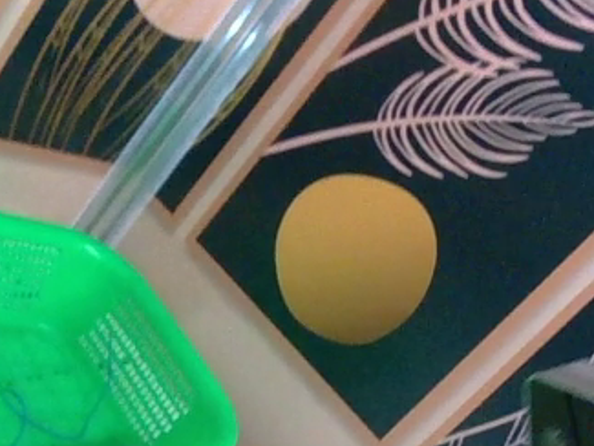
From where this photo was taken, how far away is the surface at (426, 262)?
Approximately 0.725 m.
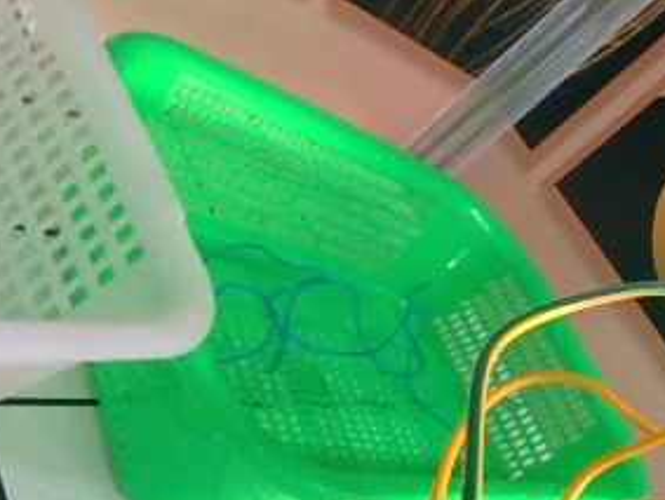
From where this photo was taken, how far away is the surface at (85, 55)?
Approximately 0.403 m.
